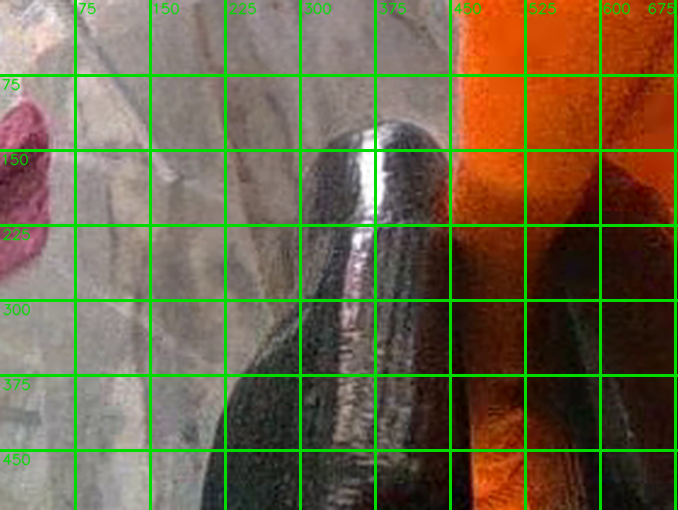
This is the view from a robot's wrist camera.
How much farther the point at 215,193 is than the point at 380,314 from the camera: 1097 mm.
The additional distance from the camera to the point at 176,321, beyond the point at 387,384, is 1062 mm.
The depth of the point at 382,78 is 1094 mm.
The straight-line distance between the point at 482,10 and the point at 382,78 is 1045 mm.
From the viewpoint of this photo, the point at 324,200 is 78 mm away.
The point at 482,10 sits 65 mm from the camera.
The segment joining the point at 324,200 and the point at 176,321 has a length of 1066 mm.
